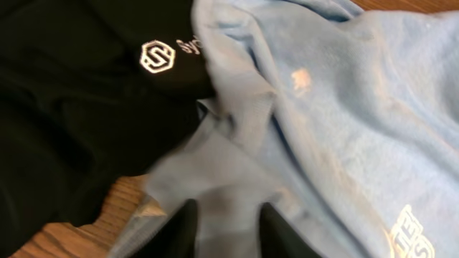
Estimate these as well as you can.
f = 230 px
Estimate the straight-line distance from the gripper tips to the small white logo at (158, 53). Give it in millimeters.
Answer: Estimated at 87 millimeters.
